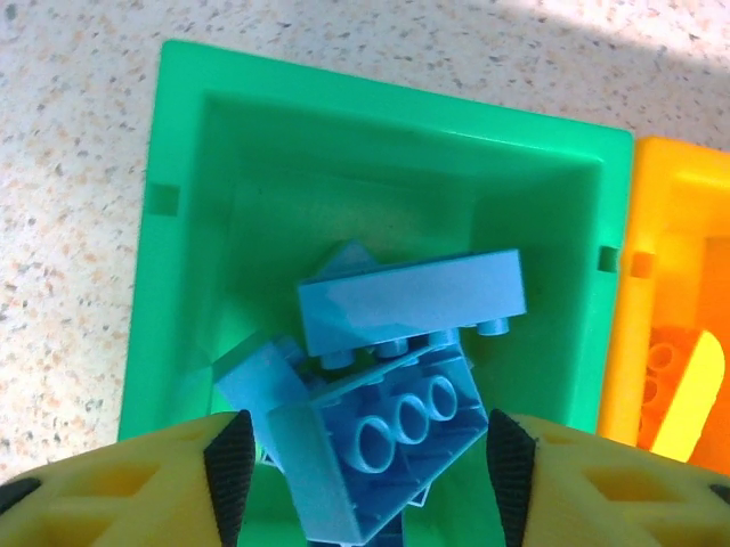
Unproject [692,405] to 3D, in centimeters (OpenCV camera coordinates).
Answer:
(13.2, 5.3, 17.7)

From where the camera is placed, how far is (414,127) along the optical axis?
0.107 meters

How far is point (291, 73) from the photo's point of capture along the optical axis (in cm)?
10.0

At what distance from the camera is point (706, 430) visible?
0.662 feet

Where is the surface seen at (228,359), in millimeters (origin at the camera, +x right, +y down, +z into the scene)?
(-39, 25, 128)

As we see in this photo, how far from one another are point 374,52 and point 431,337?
0.404 ft

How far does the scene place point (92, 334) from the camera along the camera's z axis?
167mm

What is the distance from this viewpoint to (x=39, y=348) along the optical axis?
0.164 metres

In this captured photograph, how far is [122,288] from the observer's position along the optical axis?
0.169 metres

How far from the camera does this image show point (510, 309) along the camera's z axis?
127 mm

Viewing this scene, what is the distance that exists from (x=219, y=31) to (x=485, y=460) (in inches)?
7.49

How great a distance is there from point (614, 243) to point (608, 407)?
4.4 cm

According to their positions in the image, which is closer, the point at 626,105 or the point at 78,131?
the point at 78,131

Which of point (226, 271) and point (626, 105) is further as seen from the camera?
point (626, 105)

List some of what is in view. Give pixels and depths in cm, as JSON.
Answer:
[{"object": "green bin", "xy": [183, 227], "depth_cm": 9.8}]

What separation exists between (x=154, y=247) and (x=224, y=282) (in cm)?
7.0

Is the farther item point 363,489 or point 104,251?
point 104,251

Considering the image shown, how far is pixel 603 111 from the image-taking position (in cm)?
20.2
